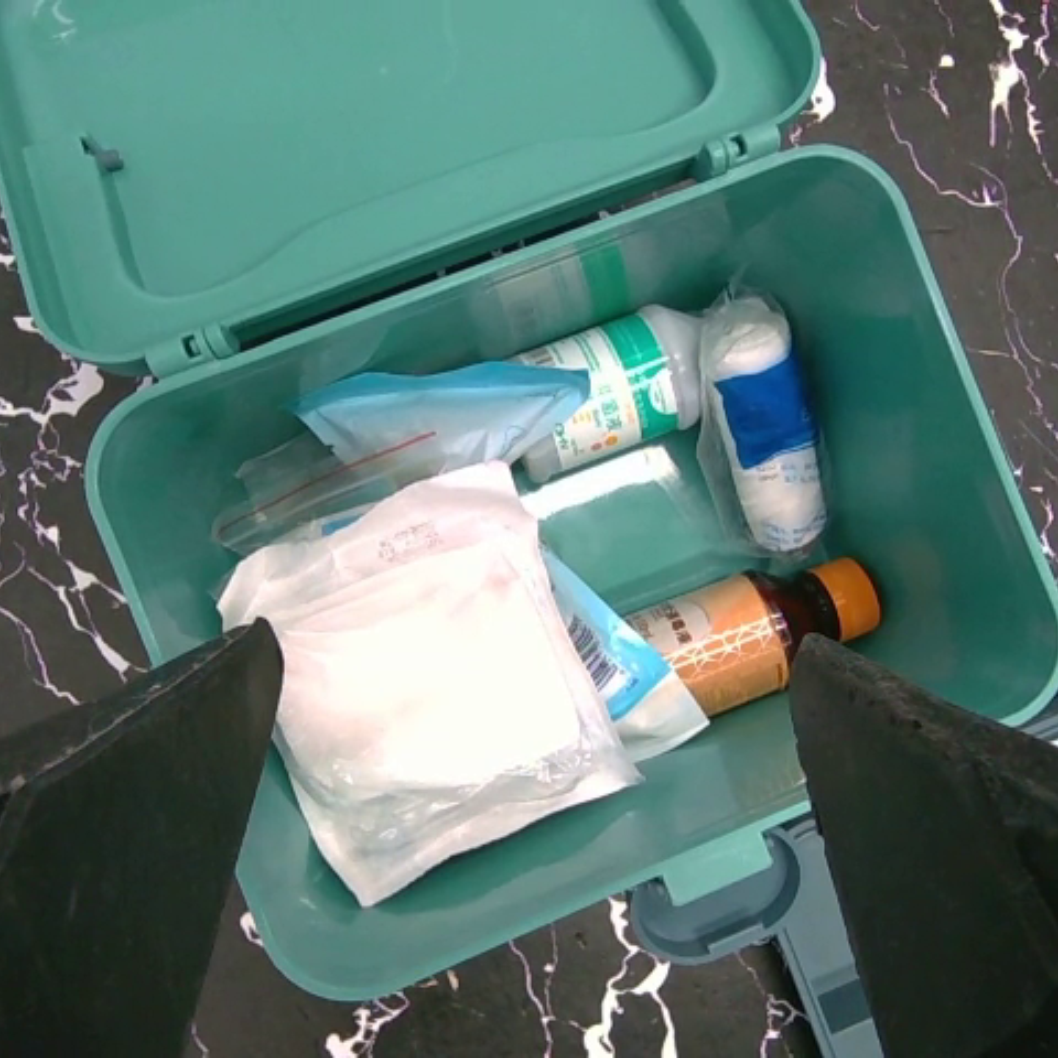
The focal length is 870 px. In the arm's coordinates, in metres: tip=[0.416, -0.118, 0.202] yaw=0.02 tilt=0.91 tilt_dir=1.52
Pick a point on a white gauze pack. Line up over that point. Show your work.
White gauze pack: at (439, 717)
Where the gripper would land: (506, 616)
Error right in the image ~ -0.019 m
Error up in the image ~ -0.028 m
Image right, in the arm's axes = (cos(yaw), sin(yaw)) = (cos(0.02), sin(0.02)) = (1.000, 0.020)
Image up, in the arm's axes = (-sin(yaw), cos(yaw)) = (-0.020, 1.000)
Move = error right * image right + error up * image up = -0.019 * (1.000, 0.020) + (-0.028) * (-0.020, 1.000) = (-0.018, -0.028) m
Goal = tip + move = (0.416, -0.118) + (-0.018, -0.028) = (0.398, -0.146) m
Distance to move = sqrt((-0.018)**2 + (-0.028)**2) = 0.033 m
Lined up to begin with (within 0.02 m)? 0.033 >= 0.02, so no
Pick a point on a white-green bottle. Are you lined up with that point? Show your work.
White-green bottle: at (640, 358)
Where the gripper would land: (506, 616)
Error right in the image ~ 0.047 m
Error up in the image ~ 0.083 m
Image right, in the arm's axes = (cos(yaw), sin(yaw)) = (cos(0.02), sin(0.02)) = (1.000, 0.020)
Image up, in the arm's axes = (-sin(yaw), cos(yaw)) = (-0.020, 1.000)
Move = error right * image right + error up * image up = 0.047 * (1.000, 0.020) + 0.083 * (-0.020, 1.000) = (0.045, 0.084) m
Goal = tip + move = (0.416, -0.118) + (0.045, 0.084) = (0.461, -0.034) m
Distance to move = sqrt(0.045**2 + 0.084**2) = 0.095 m
Lined up (within 0.02 m)? 0.095 >= 0.02, so no
